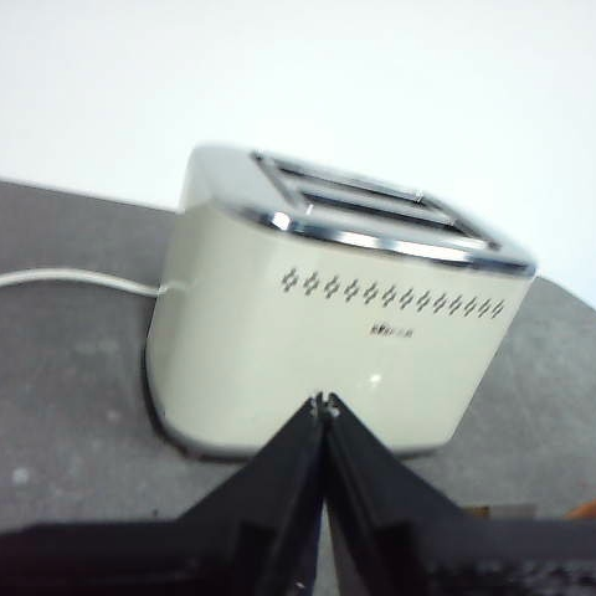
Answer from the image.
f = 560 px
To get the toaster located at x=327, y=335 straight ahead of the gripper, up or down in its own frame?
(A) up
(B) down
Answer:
B
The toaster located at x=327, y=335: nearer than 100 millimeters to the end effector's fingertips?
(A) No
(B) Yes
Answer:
A
